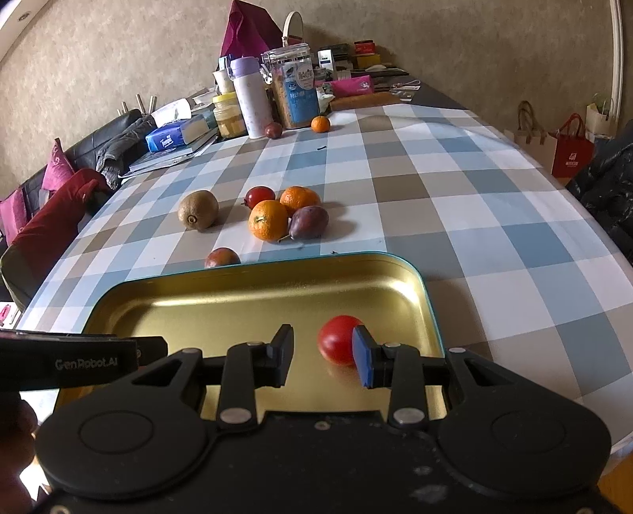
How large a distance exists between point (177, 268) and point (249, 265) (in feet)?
0.43

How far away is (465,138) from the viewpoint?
44.0cm

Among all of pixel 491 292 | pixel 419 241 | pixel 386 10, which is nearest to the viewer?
pixel 491 292

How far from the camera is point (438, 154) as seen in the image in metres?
0.41

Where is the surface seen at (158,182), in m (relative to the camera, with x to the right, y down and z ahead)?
(-0.356, -0.166, 0.550)

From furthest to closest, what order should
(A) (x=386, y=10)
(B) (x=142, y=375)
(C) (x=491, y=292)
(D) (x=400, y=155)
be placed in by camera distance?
(A) (x=386, y=10)
(D) (x=400, y=155)
(C) (x=491, y=292)
(B) (x=142, y=375)

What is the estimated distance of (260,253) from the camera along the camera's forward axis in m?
0.30

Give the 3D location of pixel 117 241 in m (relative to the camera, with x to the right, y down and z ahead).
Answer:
(-0.337, -0.029, 0.397)

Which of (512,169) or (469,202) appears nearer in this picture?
(469,202)

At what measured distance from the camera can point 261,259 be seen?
293 millimetres

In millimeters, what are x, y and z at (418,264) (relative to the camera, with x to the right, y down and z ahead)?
(83, 5, 250)

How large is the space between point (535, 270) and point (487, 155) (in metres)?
0.25

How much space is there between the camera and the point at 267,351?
3.98 inches

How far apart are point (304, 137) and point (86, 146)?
2.02 meters

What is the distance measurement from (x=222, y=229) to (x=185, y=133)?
0.46m

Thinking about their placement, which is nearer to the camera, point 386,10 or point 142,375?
point 142,375

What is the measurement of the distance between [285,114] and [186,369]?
0.62 metres

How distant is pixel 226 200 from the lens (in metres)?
0.41

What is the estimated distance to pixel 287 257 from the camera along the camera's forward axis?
289mm

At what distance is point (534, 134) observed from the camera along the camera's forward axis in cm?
145.4

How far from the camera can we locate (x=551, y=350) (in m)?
0.16

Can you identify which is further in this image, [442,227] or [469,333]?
[442,227]

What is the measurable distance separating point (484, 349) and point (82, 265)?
552 mm
